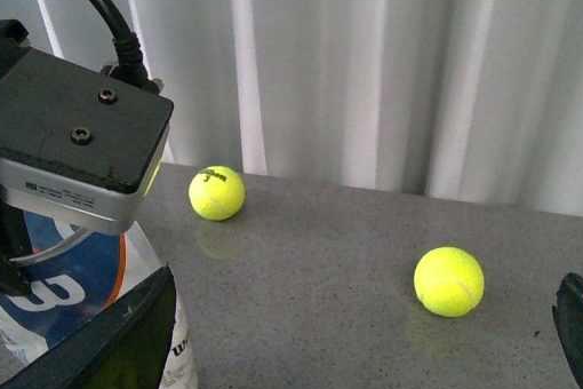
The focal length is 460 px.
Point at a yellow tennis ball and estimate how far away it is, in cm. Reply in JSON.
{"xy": [448, 275], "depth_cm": 43.0}
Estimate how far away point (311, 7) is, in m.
0.565
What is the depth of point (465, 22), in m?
0.531
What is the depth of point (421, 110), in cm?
61.4
